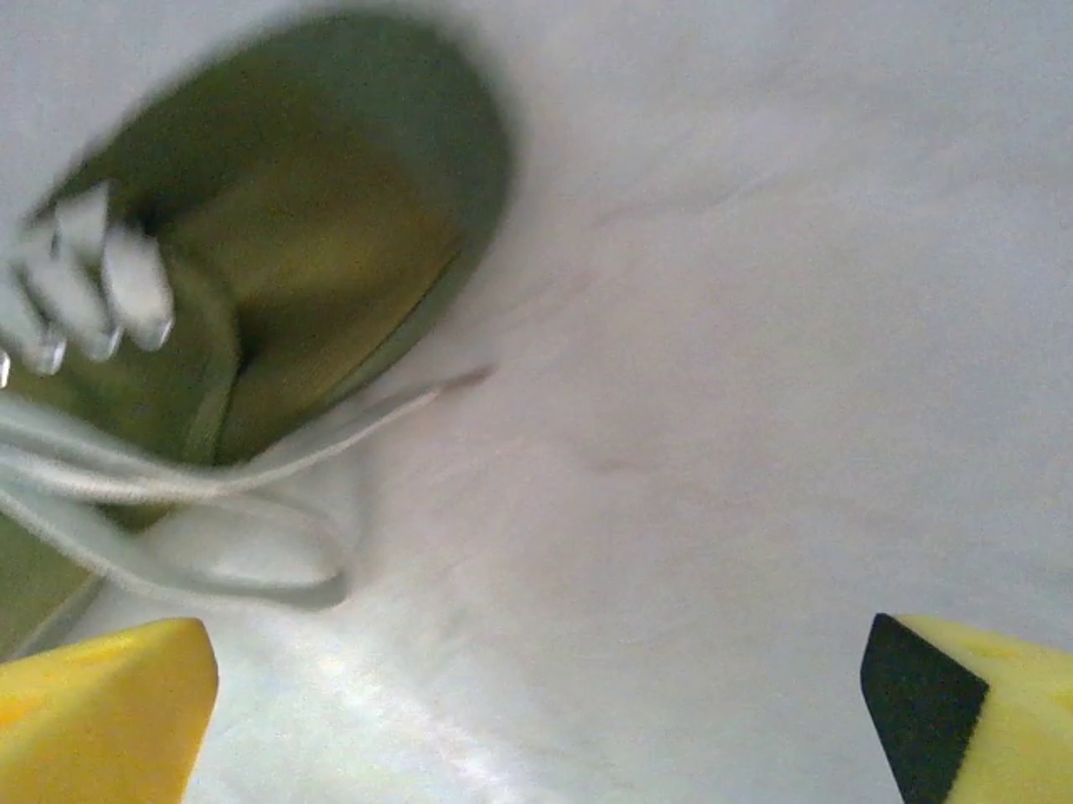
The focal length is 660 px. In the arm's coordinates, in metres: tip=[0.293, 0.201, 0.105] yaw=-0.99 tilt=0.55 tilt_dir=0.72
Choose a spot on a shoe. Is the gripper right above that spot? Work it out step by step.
Shoe: at (270, 233)
Spot straight below the gripper: (567, 557)
Offset right in the picture: about -0.072 m
Offset up in the picture: about 0.084 m
Picture right, in the arm's axes = (cos(yaw), sin(yaw)) = (cos(-0.99), sin(-0.99)) = (0.549, -0.836)
Picture up, in the arm's axes = (-sin(yaw), cos(yaw)) = (0.836, 0.549)
Move = offset right * picture right + offset up * picture up = -0.072 * (0.549, -0.836) + 0.084 * (0.836, 0.549) = (0.031, 0.106) m
New position = tip + move = (0.293, 0.201) + (0.031, 0.106) = (0.324, 0.307) m
Length of the move = sqrt(0.031^2 + 0.106^2) = 0.110 m
Lined up (within 0.02 m)? 0.110 >= 0.02, so no
